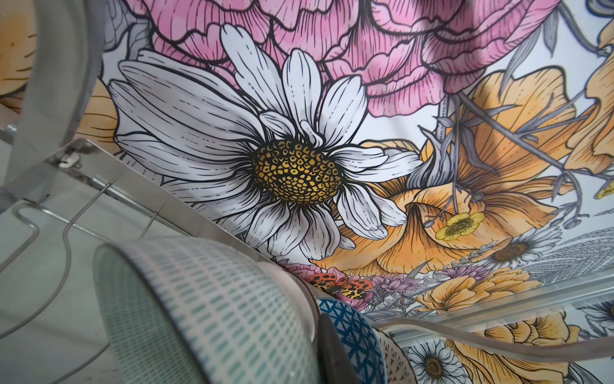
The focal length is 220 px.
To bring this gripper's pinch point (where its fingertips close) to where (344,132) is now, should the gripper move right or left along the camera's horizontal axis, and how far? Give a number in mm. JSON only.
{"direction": "right", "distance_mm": 44}

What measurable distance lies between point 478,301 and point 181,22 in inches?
27.50

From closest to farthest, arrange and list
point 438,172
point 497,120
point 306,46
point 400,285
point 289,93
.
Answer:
point 306,46, point 289,93, point 497,120, point 438,172, point 400,285

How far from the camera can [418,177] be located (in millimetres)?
253

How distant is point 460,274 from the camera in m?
0.414

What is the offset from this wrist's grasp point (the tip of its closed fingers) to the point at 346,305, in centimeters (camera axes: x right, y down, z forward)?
(4.6, 4.5, 11.9)

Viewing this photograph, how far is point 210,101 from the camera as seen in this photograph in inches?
7.46

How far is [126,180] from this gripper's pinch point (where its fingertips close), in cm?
16.3

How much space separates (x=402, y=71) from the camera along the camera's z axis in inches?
7.08

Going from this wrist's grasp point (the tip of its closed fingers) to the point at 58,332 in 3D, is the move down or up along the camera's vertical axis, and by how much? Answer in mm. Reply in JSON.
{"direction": "down", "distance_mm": 27}

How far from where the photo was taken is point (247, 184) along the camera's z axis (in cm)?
25.1

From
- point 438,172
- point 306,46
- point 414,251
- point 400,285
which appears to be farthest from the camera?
point 400,285

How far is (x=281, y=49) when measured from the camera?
6.53 inches

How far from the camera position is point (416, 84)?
187 mm

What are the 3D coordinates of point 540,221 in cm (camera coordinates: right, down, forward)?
(35.4, 2.4, 31.7)

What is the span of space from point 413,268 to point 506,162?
0.709 feet

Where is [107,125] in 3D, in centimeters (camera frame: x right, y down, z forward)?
(-18.1, -6.8, 20.1)

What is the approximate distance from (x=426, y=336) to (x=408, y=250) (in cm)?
36.1

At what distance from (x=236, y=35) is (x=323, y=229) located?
0.746ft

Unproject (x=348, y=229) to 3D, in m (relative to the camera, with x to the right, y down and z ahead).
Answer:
(0.069, 0.035, 0.311)

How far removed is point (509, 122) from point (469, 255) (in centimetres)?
23.9

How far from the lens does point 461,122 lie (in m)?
0.211

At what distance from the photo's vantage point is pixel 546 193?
281 mm

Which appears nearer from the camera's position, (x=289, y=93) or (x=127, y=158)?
(x=289, y=93)

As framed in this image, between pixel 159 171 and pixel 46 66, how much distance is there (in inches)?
5.72

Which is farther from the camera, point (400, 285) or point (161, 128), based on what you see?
point (400, 285)
